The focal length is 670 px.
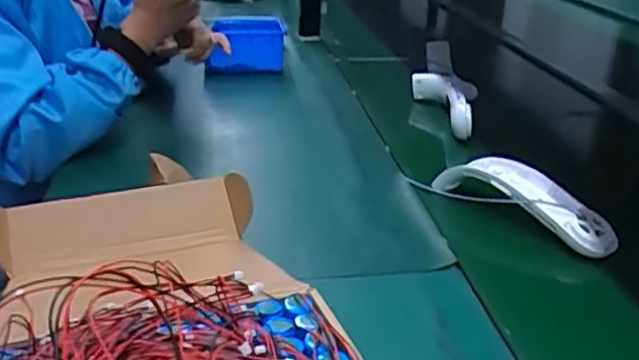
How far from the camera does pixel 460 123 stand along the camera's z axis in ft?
2.912

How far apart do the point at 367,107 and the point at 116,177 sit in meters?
0.452

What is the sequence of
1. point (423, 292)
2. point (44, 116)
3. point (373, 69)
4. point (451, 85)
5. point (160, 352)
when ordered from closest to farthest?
point (160, 352), point (423, 292), point (44, 116), point (451, 85), point (373, 69)

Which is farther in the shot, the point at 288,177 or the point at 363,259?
the point at 288,177

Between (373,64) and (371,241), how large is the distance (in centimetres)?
58.2

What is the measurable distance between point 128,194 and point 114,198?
1.3 cm

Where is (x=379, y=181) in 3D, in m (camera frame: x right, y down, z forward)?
(0.070, 0.002, 0.772)

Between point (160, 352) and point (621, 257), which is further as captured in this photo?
point (621, 257)

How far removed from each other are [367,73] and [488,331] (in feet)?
2.330

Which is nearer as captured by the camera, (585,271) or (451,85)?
(585,271)

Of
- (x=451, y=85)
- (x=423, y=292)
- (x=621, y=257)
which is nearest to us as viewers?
(x=423, y=292)

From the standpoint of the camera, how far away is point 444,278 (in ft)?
1.848

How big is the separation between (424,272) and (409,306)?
47 millimetres

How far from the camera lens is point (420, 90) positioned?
1052 millimetres

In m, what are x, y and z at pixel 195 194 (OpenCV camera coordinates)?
(-0.113, 0.013, 0.607)

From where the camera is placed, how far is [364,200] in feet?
2.405

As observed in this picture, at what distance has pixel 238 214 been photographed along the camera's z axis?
583 millimetres

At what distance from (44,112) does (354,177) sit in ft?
1.172

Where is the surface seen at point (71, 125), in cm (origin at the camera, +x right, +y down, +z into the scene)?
(-28.4, -6.2, 76.2)

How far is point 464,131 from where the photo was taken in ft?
2.947

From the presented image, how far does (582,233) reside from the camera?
62.3cm

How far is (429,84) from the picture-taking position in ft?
3.431

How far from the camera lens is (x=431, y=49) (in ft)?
3.955
